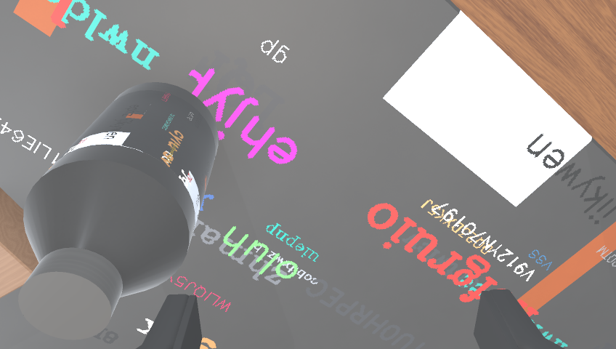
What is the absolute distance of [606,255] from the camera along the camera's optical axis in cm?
34.9

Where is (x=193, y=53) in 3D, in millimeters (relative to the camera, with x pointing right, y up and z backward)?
(-64, 67, -270)

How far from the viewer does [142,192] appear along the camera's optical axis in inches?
7.40

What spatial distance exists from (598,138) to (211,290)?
1244 mm

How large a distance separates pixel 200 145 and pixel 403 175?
13.3cm

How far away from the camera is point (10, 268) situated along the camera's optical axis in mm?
291

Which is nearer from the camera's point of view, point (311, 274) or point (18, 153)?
point (18, 153)

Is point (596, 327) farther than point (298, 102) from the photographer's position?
Yes

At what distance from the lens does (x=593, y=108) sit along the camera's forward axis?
1.22m

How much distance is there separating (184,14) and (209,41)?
1.9 centimetres

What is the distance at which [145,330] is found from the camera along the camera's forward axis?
1.193 ft

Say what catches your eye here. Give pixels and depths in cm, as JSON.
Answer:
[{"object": "bottle", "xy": [117, 209], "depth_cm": 18.1}]

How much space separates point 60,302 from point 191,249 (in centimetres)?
16.9

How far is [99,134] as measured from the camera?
211mm

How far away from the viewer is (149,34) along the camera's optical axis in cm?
26.5

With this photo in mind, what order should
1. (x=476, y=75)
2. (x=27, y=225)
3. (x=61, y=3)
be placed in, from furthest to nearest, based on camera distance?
1. (x=476, y=75)
2. (x=61, y=3)
3. (x=27, y=225)

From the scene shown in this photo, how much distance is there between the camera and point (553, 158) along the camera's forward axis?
1.019ft

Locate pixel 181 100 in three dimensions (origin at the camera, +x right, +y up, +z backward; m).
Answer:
(-0.069, 0.040, -0.264)
